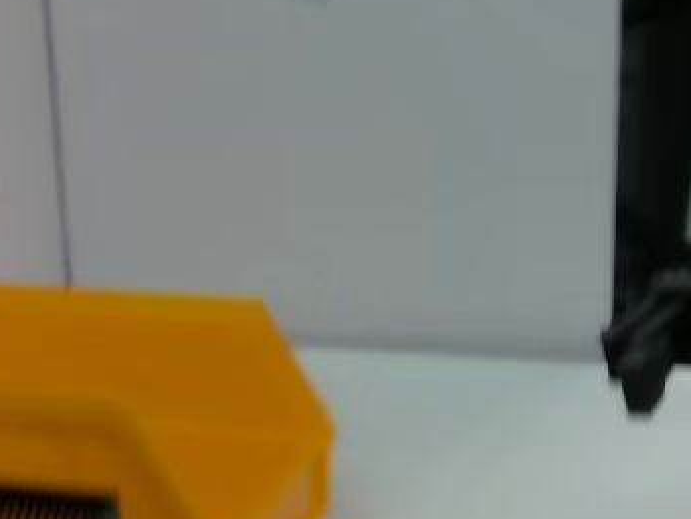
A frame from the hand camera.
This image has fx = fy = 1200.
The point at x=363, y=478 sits 645 mm from the camera.
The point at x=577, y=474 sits 649 mm from the camera.
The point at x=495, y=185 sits 841 mm from the camera.
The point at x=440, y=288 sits 865 mm from the camera.
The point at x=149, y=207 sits 884 mm from the camera.
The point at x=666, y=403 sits 752 mm from the camera.
